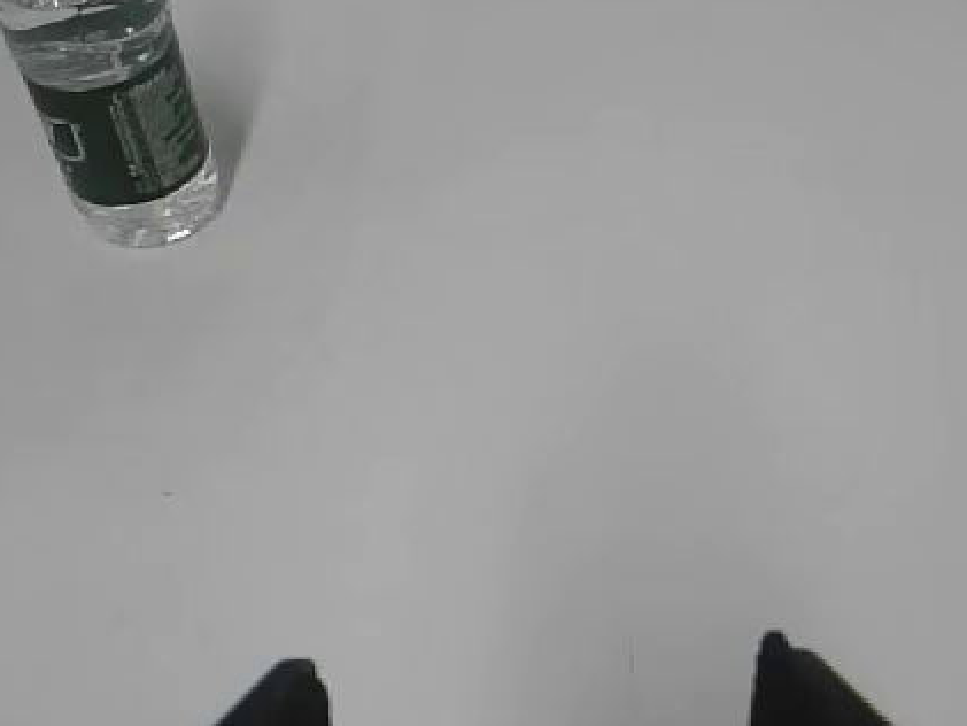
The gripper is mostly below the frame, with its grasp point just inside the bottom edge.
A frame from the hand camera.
In the wrist camera image, pointing straight at the bottle requires the gripper to move up.
The remaining forward travel before the fingers are even with the bottle is 32.2 cm.
Horizontally, the bottle is offset from the gripper to the left.
